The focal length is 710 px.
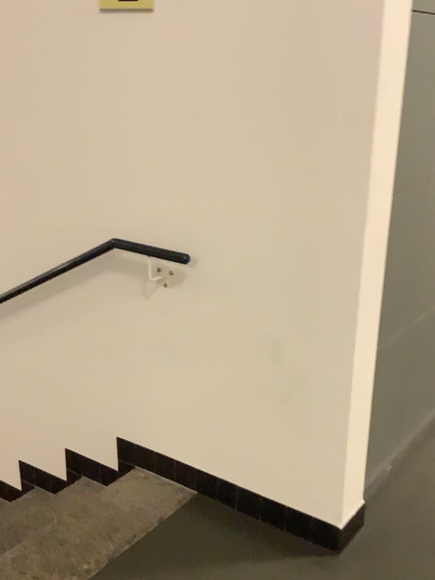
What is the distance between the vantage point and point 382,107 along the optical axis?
5.89ft

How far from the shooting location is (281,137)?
199cm

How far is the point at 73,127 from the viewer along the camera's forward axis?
8.04 feet

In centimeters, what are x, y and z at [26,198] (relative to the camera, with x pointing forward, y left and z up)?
(269, 70, 34)

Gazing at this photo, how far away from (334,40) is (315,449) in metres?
1.17

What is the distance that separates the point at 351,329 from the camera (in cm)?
200

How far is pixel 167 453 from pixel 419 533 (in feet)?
3.03

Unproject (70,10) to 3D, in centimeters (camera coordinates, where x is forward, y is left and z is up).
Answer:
(233, 46, 88)

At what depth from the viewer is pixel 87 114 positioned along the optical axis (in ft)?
7.86

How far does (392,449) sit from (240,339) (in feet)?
2.78

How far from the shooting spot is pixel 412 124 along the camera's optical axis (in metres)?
2.25

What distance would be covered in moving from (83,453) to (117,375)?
1.48ft

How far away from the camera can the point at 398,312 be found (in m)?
2.45

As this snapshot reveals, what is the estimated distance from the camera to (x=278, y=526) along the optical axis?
2333 mm

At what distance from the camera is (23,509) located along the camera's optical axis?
272cm

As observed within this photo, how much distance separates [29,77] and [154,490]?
1.50 meters

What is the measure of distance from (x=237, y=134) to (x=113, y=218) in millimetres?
598

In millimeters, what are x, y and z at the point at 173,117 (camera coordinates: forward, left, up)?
(2187, 129, 517)
